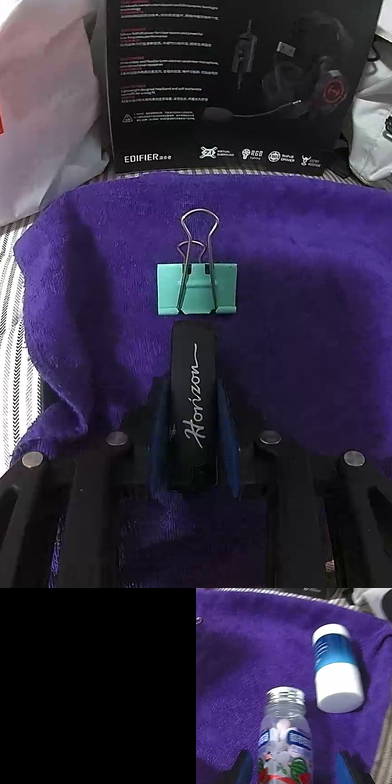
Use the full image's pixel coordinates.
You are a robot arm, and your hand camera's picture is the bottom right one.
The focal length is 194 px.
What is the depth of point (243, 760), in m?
0.101
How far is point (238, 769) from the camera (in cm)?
9.3
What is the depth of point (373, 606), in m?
0.175
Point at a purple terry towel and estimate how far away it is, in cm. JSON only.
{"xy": [215, 686], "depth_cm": 18.0}
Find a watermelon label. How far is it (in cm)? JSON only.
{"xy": [285, 759], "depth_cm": 11.2}
